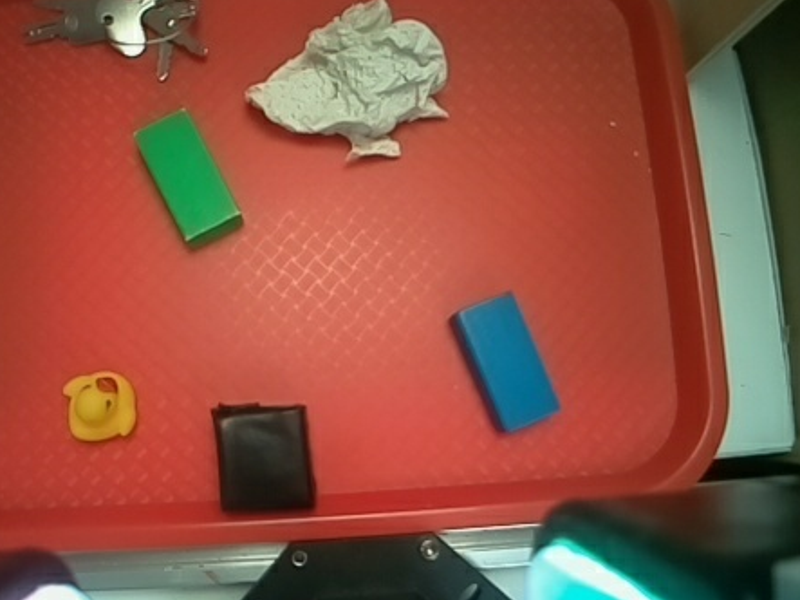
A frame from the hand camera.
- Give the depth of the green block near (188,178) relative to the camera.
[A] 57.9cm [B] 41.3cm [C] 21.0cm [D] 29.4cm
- D
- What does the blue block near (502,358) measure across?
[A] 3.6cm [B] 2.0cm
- A
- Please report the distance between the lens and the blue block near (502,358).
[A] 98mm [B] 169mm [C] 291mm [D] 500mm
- C
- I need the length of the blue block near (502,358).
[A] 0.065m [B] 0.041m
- A
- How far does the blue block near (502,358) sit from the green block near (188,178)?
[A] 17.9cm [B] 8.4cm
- A
